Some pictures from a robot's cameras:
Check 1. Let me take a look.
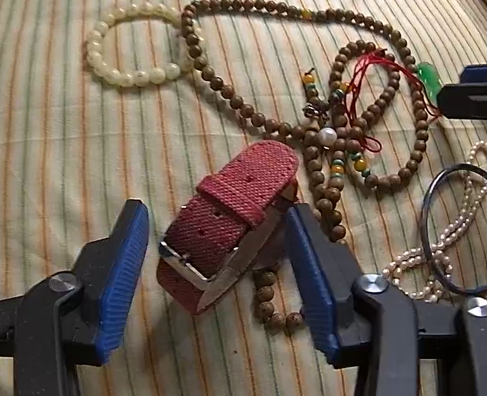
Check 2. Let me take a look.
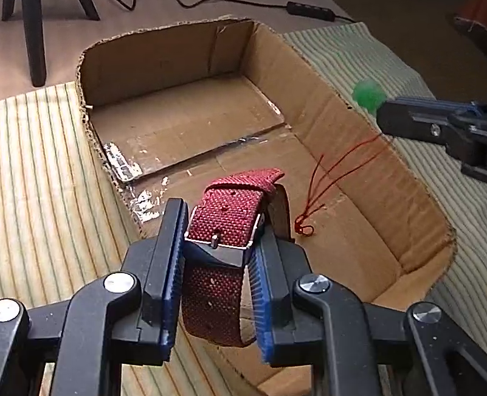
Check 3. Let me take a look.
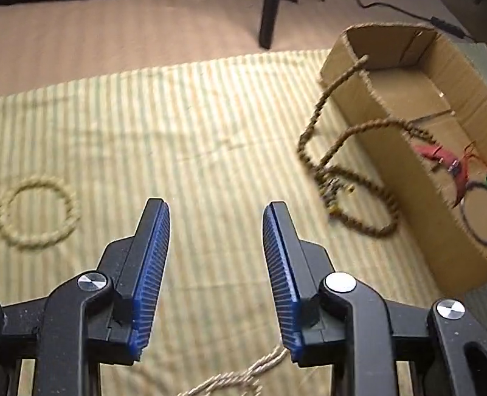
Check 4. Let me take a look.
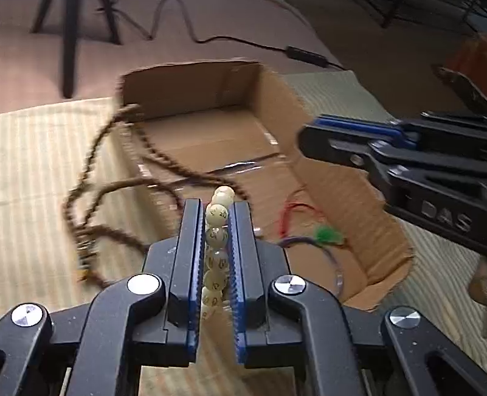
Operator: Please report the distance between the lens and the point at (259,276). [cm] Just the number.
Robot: 9.0
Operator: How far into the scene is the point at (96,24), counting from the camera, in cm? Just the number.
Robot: 43.0
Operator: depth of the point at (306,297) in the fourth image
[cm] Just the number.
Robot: 8.2
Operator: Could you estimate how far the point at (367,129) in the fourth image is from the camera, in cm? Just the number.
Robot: 18.3
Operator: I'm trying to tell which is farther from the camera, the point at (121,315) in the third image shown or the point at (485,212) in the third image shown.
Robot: point at (485,212) in the third image shown
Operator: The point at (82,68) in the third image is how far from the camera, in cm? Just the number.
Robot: 30.8
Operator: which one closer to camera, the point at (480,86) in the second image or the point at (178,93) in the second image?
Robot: point at (178,93) in the second image
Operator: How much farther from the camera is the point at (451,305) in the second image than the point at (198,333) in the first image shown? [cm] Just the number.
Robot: 12.5
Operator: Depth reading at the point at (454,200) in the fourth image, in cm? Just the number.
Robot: 11.7
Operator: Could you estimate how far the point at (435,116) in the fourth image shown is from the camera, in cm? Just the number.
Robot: 18.9
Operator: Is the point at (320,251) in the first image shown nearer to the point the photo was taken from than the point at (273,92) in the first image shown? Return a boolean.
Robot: true
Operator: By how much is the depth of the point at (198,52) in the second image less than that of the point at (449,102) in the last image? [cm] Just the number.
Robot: 112.9
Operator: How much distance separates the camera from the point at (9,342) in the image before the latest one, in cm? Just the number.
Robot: 6.5
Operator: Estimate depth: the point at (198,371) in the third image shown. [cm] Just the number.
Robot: 21.9
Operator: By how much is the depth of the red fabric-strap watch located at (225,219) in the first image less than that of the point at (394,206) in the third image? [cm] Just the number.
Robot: 20.2
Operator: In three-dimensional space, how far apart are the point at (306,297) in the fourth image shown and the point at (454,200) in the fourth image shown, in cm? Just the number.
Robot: 7.1
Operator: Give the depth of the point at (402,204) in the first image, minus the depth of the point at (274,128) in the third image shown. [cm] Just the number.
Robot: -15.3
